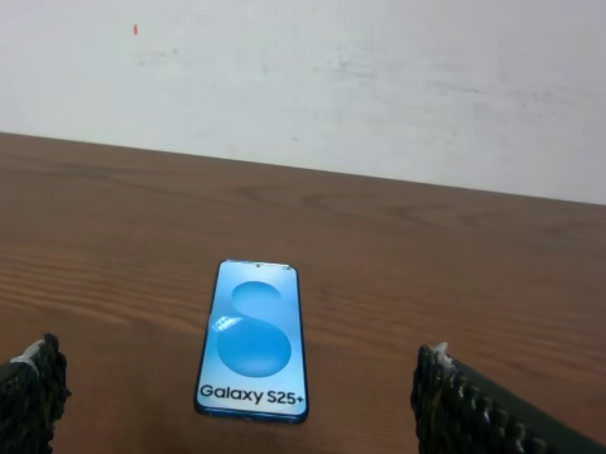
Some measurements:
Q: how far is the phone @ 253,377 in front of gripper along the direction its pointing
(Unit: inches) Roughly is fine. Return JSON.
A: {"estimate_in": 5}
